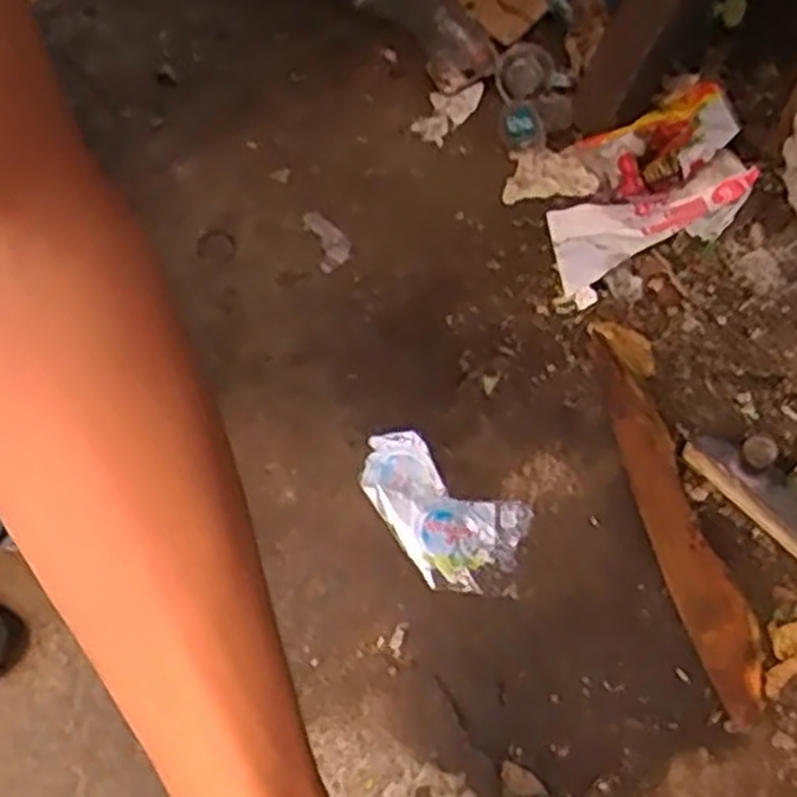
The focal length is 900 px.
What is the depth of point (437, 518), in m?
0.940
